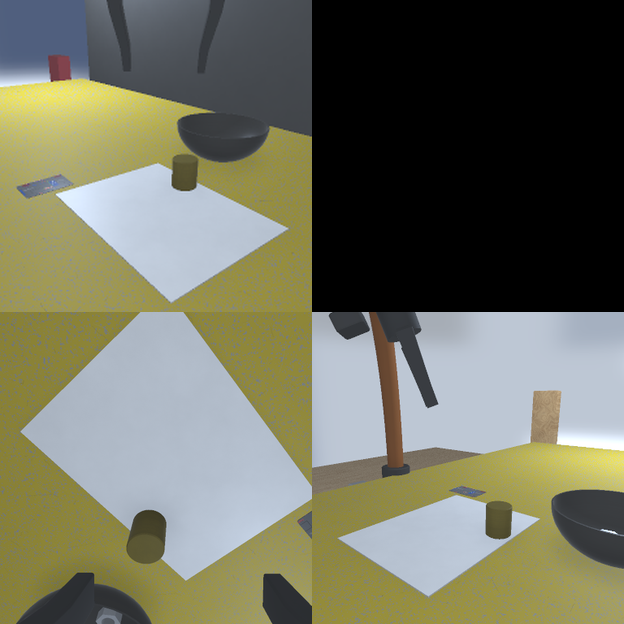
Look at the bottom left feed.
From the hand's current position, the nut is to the left.
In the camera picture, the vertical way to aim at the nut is down.
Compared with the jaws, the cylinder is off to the left.
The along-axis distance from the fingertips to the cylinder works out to 18.8 centimetres.
